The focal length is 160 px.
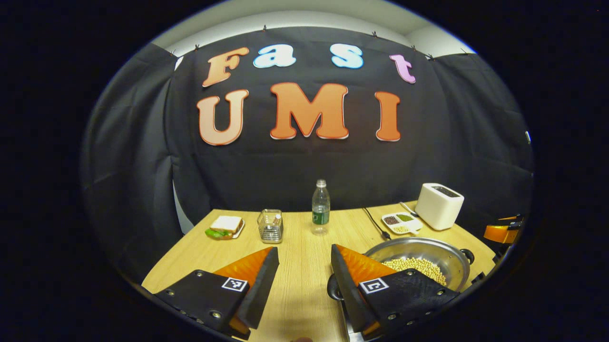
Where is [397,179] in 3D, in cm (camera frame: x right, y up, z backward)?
(51.4, -3.8, -73.5)

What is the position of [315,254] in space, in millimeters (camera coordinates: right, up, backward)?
(30, -261, -372)

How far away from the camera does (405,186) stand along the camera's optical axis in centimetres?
73.5

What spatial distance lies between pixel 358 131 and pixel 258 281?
0.75 m

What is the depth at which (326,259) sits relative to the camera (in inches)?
13.86

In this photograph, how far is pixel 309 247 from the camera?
15.90 inches

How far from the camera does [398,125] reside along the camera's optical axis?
640 mm

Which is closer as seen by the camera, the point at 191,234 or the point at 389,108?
the point at 191,234

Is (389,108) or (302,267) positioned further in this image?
(389,108)

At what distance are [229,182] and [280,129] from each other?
42.0cm

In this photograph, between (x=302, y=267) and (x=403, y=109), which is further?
(x=403, y=109)

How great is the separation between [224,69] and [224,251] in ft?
2.93

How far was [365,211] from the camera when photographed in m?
0.61

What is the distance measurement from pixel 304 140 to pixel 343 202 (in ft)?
1.44

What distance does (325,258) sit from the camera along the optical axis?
0.36m

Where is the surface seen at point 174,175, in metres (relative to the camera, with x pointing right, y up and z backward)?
(-0.733, -0.017, -0.629)

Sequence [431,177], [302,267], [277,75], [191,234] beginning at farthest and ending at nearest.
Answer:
[431,177], [277,75], [191,234], [302,267]

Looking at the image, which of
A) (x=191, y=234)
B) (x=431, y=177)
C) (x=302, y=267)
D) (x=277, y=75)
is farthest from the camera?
(x=431, y=177)

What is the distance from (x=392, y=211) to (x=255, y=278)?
0.67m

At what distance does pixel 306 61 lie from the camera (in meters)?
0.54

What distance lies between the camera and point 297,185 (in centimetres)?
79.4

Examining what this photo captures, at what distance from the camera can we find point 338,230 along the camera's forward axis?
0.49 m

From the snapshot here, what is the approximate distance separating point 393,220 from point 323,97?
26.65 inches
